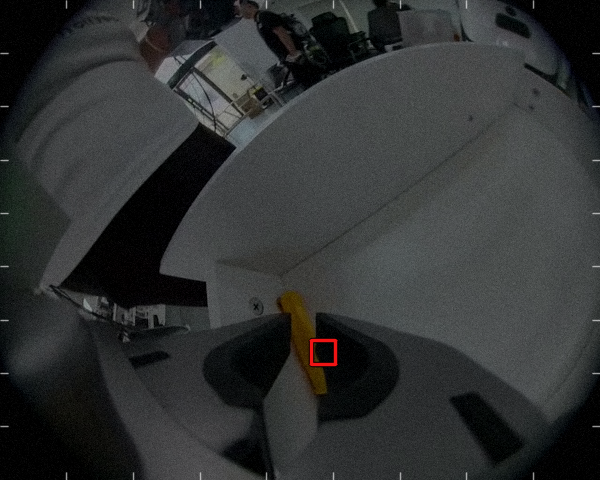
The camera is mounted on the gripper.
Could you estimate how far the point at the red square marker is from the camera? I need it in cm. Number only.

9.0

